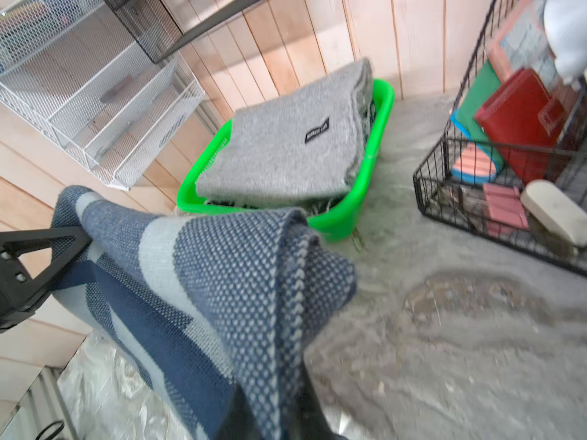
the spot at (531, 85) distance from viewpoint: 27.0 centimeters
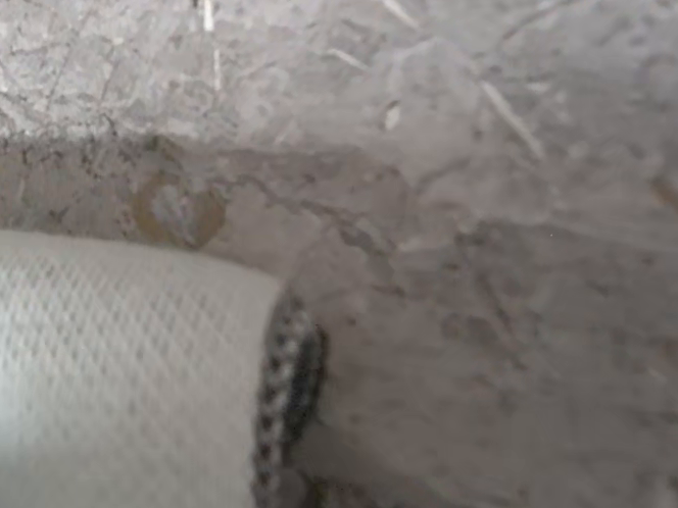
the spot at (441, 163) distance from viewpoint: 9.7 centimeters
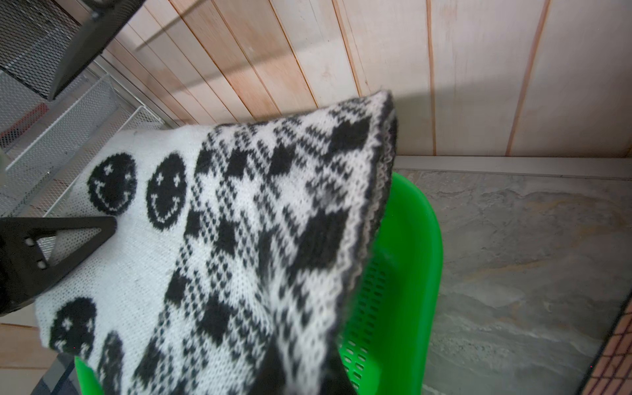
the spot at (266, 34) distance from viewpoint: 28.0 centimeters
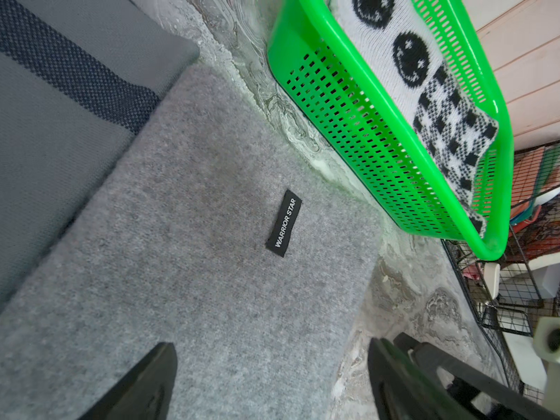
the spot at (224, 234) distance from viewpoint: 16.2 centimeters
